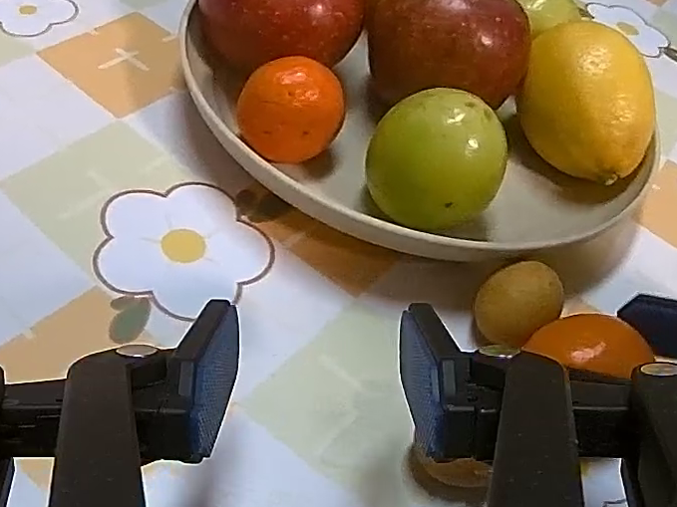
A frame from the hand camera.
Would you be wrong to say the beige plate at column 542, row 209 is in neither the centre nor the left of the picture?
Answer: No.
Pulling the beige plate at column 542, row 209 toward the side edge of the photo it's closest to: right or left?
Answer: Right.
